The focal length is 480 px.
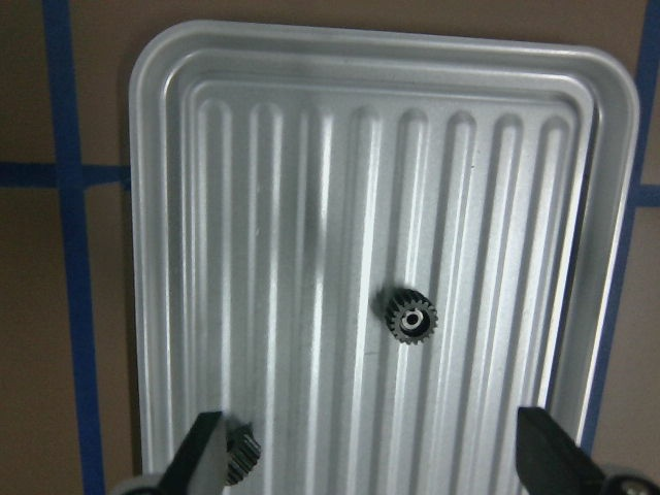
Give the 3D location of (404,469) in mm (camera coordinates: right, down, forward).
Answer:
(35, 108, 233)

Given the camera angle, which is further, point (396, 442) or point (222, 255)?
point (396, 442)

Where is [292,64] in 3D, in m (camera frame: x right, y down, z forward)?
(-0.016, -0.072, 0.189)

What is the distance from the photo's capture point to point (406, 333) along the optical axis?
0.676 ft

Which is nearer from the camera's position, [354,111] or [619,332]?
[354,111]

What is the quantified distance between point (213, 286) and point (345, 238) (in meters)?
0.060

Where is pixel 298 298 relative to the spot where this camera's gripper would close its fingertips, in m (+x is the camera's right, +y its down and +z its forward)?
(-0.027, -0.035, 0.051)

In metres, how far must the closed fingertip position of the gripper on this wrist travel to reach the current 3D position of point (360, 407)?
0.067

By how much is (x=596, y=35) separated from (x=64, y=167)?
0.223m

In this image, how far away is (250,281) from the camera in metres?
0.208

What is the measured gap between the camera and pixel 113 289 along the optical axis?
204mm

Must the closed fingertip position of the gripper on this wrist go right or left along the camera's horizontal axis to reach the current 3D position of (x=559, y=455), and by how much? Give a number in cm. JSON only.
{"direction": "right", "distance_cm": 4.4}

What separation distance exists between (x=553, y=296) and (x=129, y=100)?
0.644 ft

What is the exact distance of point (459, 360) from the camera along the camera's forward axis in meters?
0.223

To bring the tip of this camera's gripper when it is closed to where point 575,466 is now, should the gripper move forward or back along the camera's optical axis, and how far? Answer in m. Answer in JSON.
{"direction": "back", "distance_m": 0.049}

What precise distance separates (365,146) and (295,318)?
8.0 centimetres

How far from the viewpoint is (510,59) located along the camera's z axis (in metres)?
0.191

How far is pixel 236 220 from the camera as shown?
0.660 ft

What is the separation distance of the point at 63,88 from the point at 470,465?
24.7 cm

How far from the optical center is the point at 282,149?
196 mm

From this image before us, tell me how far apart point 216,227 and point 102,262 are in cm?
5.0

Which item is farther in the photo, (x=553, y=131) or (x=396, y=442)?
(x=396, y=442)

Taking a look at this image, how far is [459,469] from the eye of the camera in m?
0.236

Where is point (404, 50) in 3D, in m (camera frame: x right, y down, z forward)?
(0.028, -0.076, 0.185)

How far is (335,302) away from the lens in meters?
0.213
